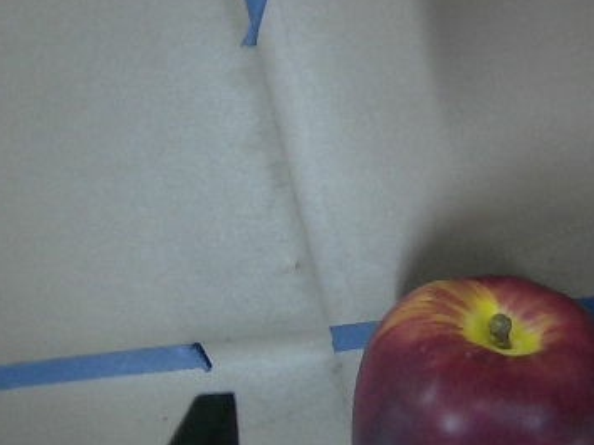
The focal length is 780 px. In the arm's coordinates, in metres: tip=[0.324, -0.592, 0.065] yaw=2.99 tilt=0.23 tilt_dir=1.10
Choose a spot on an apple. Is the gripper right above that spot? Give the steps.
Apple: at (494, 402)
Where the gripper would land: (470, 238)
Offset right in the picture ~ 0.005 m
Offset up in the picture ~ -0.014 m
Picture right, in the arm's axes = (cos(yaw), sin(yaw)) = (cos(2.99), sin(2.99)) = (-0.989, 0.151)
Picture up, in the arm's axes = (-sin(yaw), cos(yaw)) = (-0.151, -0.989)
Move = offset right * picture right + offset up * picture up = 0.005 * (-0.989, 0.151) + (-0.014) * (-0.151, -0.989) = (-0.003, 0.015) m
New position = tip + move = (0.324, -0.592) + (-0.003, 0.015) = (0.321, -0.577) m
Distance to move = sqrt((-0.003)**2 + 0.015**2) = 0.015 m
Lined up (within 0.02 m)? 0.015 < 0.02, so yes
